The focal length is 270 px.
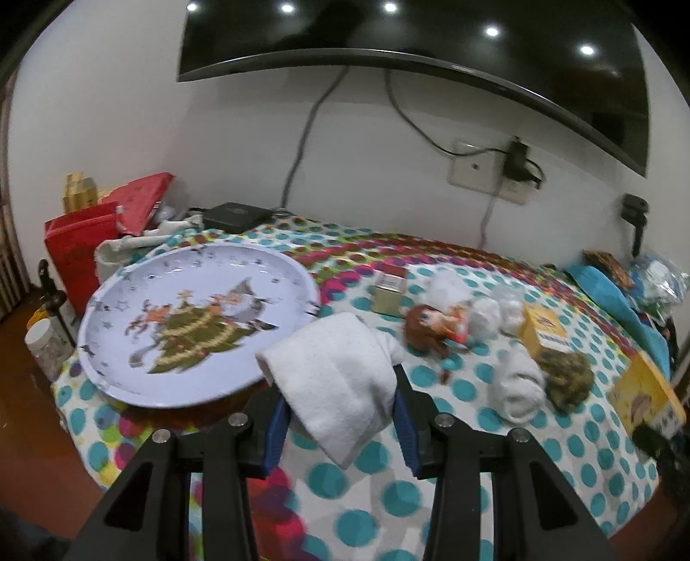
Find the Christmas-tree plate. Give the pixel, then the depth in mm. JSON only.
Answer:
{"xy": [190, 328], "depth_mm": 228}

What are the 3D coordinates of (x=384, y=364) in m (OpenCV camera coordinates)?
(0.018, 0.028, 0.106)

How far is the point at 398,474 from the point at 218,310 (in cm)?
22.6

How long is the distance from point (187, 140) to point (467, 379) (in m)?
0.662

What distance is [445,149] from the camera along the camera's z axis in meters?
0.396

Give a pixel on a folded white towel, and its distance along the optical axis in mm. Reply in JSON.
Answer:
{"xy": [334, 380], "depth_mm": 102}

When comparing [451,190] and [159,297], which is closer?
[159,297]

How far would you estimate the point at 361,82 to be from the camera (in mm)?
352

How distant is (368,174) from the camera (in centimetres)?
44.7

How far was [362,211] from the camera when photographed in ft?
1.600

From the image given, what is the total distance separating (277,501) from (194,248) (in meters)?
0.318

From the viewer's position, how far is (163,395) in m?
0.159

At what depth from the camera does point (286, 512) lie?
111 mm

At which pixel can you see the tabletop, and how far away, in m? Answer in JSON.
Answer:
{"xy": [362, 488], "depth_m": 0.129}

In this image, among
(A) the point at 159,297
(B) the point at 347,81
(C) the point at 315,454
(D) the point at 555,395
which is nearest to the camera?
(C) the point at 315,454

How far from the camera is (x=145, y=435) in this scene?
0.427ft

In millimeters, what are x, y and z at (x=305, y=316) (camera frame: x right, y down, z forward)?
(-29, 15, 221)

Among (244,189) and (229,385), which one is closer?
(229,385)

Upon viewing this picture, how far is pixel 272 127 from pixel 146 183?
12.45 inches

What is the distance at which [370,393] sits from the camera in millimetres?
102
